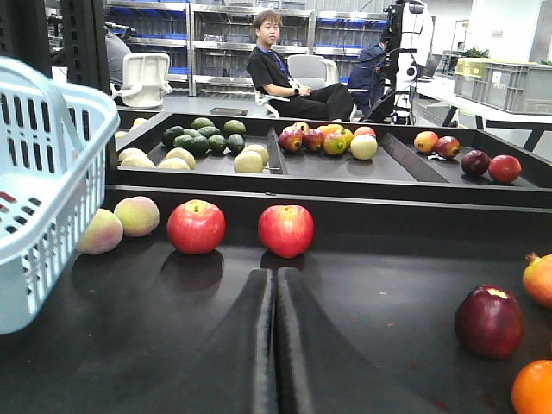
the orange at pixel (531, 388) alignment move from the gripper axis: 25.3 cm to the right, 25.6 cm down
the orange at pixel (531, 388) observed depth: 41.7 cm
